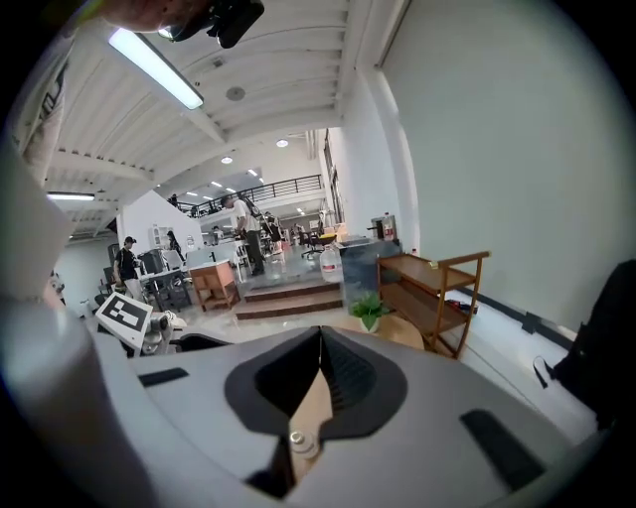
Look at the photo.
Of the spot at pixel [424, 311] and the spot at pixel [397, 293], which has the smaller depth? Tell me briefly.
The spot at pixel [424, 311], it seems.
How far off is the spot at pixel [410, 203] from whoever took this picture? Tell me briefly.
Approximately 43.7 inches.
Distance of the spot at pixel [397, 293] relative to the spot at pixel [424, 311]? Tell me briefly.
Best guess: 11.4 inches.
Let me know the depth of the spot at pixel [395, 289]. Tell me briefly.
Depth: 43.3 inches.
